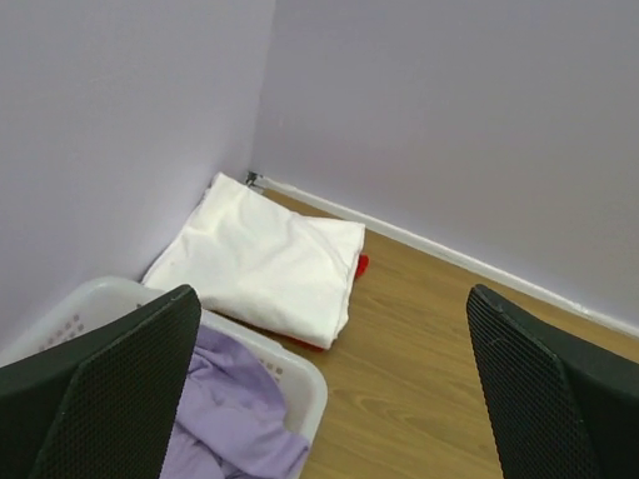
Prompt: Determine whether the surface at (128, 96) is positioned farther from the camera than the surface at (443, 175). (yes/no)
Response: no

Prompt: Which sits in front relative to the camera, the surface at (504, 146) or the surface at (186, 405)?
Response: That would be the surface at (186, 405).

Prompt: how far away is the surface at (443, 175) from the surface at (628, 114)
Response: Somewhere around 26.6 centimeters.

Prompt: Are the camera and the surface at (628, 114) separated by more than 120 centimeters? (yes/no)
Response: no

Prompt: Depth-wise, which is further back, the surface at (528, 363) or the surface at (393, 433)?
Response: The surface at (393, 433), I'd say.

